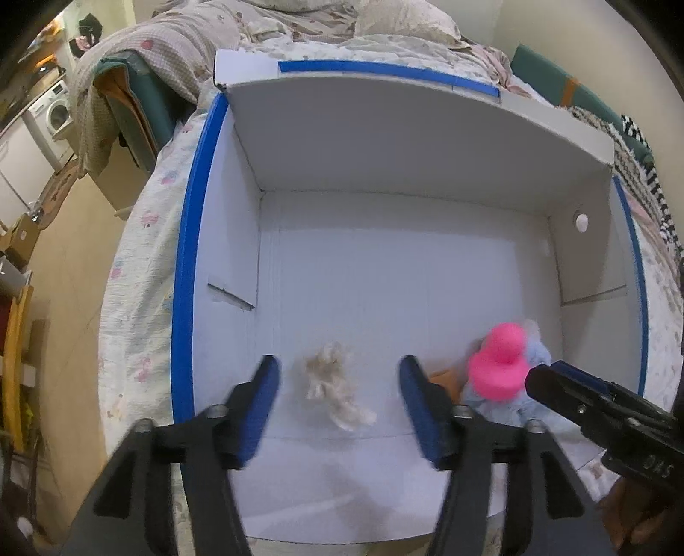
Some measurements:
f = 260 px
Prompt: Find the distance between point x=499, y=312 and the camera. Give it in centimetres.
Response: 21.6 cm.

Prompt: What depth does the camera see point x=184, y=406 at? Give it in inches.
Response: 3.4 in.

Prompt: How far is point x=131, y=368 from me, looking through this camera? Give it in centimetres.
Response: 19.2 cm.

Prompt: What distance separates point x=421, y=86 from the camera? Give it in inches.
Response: 4.4 in.

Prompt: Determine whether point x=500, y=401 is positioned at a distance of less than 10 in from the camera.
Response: Yes.

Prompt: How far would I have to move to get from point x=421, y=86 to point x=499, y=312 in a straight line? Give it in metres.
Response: 0.202 m.

